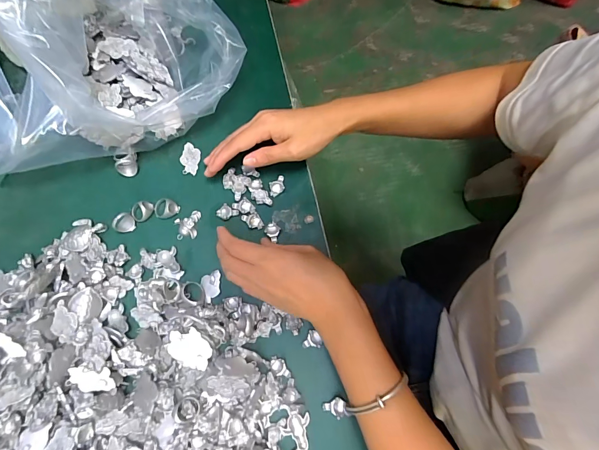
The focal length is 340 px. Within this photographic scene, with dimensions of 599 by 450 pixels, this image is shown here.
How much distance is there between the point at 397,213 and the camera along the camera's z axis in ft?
3.765

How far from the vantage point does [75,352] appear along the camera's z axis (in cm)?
31.7

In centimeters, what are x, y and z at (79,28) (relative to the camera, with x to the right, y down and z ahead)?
(-22.2, -19.8, 34.6)

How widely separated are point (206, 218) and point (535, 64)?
363mm

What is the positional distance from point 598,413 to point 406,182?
1039 millimetres

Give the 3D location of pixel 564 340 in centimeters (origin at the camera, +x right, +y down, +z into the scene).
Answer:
(16.2, 7.1, 21.0)

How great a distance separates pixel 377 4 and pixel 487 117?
132.0cm

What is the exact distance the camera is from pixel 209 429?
30.6cm

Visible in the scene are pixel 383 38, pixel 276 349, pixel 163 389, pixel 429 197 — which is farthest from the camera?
pixel 383 38

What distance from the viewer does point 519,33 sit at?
134.0cm

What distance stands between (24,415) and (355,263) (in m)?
0.888

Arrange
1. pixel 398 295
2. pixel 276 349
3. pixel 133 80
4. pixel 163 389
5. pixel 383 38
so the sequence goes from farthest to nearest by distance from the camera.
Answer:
pixel 383 38
pixel 398 295
pixel 133 80
pixel 276 349
pixel 163 389

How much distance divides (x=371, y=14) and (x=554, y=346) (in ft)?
5.023

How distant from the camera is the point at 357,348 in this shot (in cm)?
28.7

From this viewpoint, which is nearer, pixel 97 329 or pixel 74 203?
pixel 97 329

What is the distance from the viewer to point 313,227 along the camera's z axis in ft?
1.250

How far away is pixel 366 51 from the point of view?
1289mm

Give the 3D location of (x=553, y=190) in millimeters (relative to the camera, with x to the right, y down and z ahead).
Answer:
(182, -25, 245)

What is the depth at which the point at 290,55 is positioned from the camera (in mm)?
1363

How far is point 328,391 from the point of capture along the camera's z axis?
34.0 cm

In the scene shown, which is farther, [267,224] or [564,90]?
[267,224]

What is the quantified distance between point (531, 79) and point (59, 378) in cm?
50.4

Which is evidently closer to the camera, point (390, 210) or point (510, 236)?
point (510, 236)
